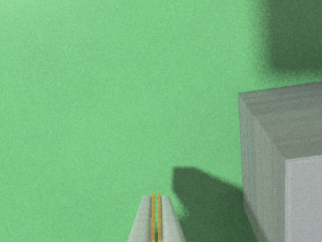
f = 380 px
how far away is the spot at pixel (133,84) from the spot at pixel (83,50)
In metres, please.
~0.019 m
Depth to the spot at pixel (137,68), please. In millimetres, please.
~121 mm
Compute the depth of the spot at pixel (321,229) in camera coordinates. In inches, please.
~3.6 in
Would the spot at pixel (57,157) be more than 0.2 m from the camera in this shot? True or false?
false
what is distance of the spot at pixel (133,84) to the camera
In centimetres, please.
~12.3 cm
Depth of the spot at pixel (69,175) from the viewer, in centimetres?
~13.6 cm
